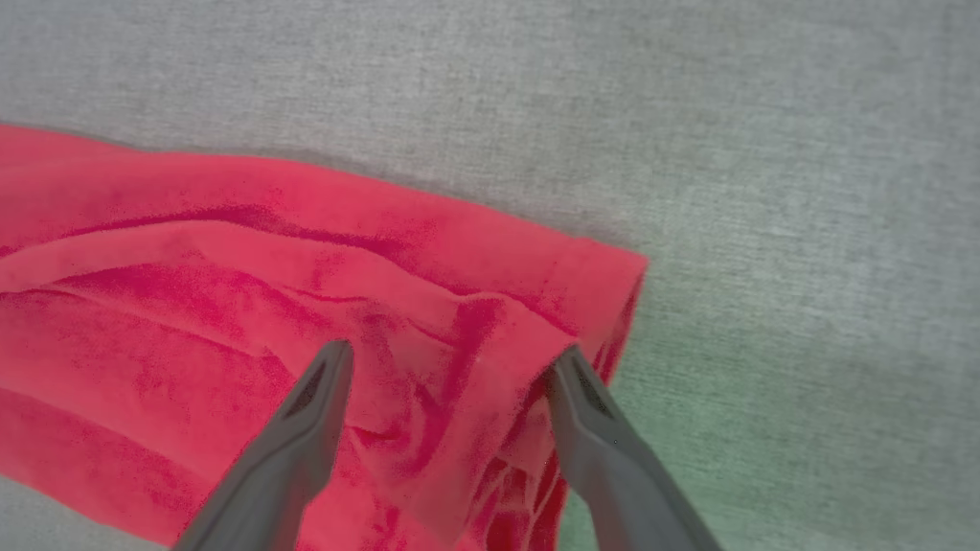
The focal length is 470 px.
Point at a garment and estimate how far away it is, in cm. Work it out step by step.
Pixel: (107, 289)
Edge pixels: (147, 538), (241, 157)
Apparent size = √((241 − 147)² + (538 − 157)²) = 392 px
Physical size ≈ 13.0 cm
Distance from the camera = focal length × physical size / apparent size = 470 × 13.0 / 392 = 15.6 cm
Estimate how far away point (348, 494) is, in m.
0.134
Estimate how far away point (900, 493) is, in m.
0.108
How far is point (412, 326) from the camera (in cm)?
12.2
